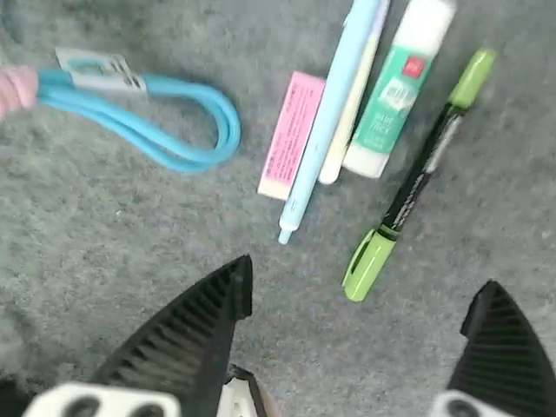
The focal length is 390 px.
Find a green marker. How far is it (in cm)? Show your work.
Pixel: (416, 175)
Edges: (347, 297), (484, 49)
Apparent size = sqrt((484 - 347)**2 + (297 - 49)**2) = 283 px
Real size ~ 14.1 cm
Distance from the camera = focal length * real size / apparent size = 390 * 14.1 / 283 = 19.4 cm
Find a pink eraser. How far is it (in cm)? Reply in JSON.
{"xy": [290, 135], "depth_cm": 18.5}
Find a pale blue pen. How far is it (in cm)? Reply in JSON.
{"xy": [330, 113], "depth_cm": 18.3}
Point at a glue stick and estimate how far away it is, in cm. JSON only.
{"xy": [400, 86], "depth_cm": 17.7}
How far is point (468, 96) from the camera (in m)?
0.186
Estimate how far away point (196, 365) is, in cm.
8.6
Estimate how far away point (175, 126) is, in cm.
19.6
